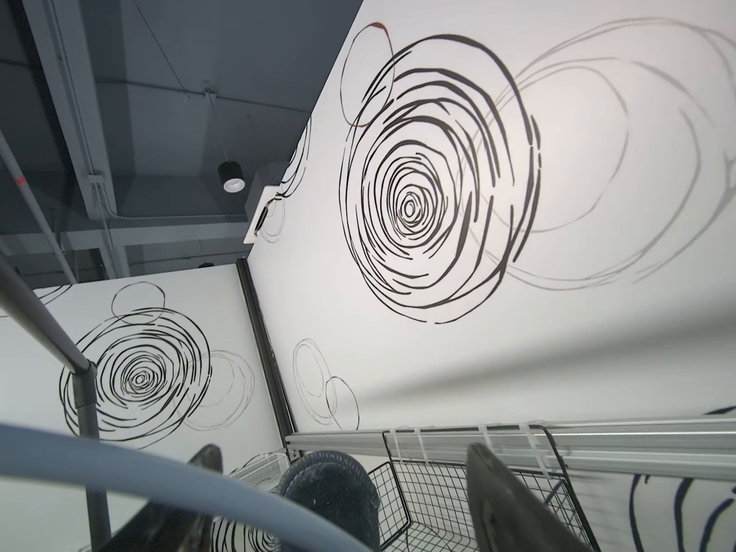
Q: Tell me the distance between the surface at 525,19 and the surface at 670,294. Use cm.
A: 24.2 centimetres
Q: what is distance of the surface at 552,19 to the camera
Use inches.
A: 10.5 inches
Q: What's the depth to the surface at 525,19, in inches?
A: 11.1 inches
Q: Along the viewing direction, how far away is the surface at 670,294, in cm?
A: 24.7 centimetres
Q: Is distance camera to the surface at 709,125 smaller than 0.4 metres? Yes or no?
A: yes
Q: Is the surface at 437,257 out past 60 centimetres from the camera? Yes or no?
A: no
